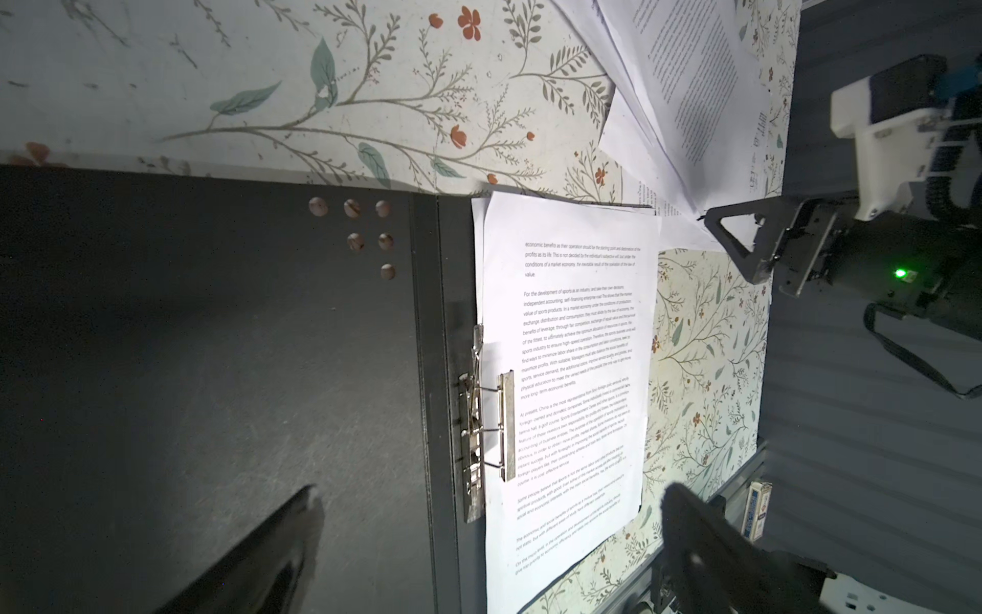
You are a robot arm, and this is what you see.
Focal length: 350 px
**Using a depth slice that isolates whichever of the folder at (213, 346) and the metal clip at (509, 426) is nearer, would the slice contain the metal clip at (509, 426)?
A) yes B) no**
B

**A rope from the camera is just long enough to reach the folder at (213, 346). Would it reach the metal clip at (509, 426) too?
A) yes B) no**
B

**Shove the folder at (213, 346) toward the metal clip at (509, 426): does it go left or right in this picture?
A) left B) right**
B

**If I add a logo on one half, which half keeps it off the folder at (213, 346), left or right?
A) left B) right**
B

